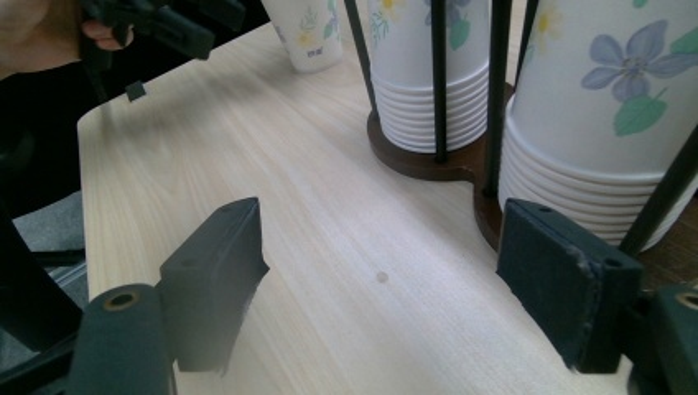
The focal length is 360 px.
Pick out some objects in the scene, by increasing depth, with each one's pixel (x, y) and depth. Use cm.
- white floral paper cup: [606, 88]; 10.5 cm
- brown wooden cup holder: [674, 260]; 14.7 cm
- white floral paper cup: [400, 30]; 17.4 cm
- white floral paper cup: [308, 30]; 32.4 cm

